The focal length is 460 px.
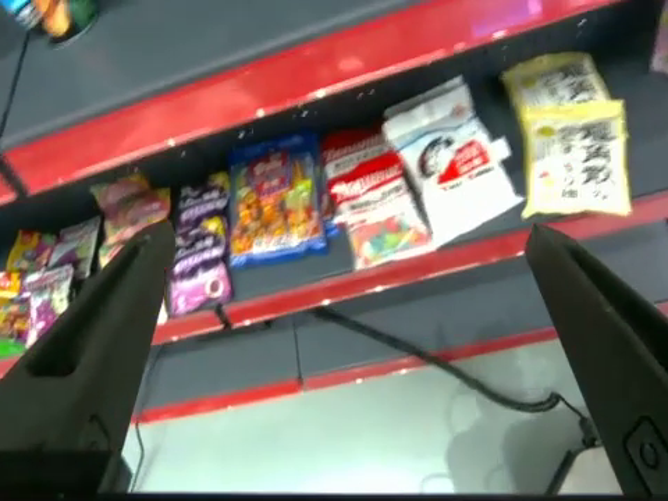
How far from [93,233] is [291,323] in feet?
1.569

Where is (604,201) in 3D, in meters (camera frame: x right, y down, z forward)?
(0.365, -0.066, 0.628)

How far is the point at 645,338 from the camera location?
0.299 ft

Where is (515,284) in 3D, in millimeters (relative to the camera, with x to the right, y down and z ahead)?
(398, 77, 1016)

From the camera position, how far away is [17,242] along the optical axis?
2.951ft

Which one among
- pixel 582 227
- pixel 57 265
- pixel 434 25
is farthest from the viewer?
pixel 57 265

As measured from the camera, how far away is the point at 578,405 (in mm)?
990

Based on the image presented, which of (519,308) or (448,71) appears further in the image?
(519,308)

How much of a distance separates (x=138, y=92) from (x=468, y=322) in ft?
2.753

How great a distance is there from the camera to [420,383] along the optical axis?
1.066m

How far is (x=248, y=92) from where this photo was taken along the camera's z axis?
35.7 cm

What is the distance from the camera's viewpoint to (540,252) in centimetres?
12.0

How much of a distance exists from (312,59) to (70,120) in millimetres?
204

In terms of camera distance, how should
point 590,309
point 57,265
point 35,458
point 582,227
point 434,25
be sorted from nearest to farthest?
point 35,458 < point 590,309 < point 434,25 < point 582,227 < point 57,265

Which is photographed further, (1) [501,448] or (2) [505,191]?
(1) [501,448]

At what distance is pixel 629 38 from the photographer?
2.459 ft

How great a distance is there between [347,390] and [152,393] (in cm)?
48.4

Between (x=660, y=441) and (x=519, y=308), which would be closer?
(x=660, y=441)

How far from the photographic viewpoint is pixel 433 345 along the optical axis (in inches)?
39.59

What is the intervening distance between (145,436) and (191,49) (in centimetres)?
110.1

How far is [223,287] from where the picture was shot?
2.374 ft

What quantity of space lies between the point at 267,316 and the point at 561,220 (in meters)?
0.458

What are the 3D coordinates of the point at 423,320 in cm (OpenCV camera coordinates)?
(20.0, 16.0, 103.0)
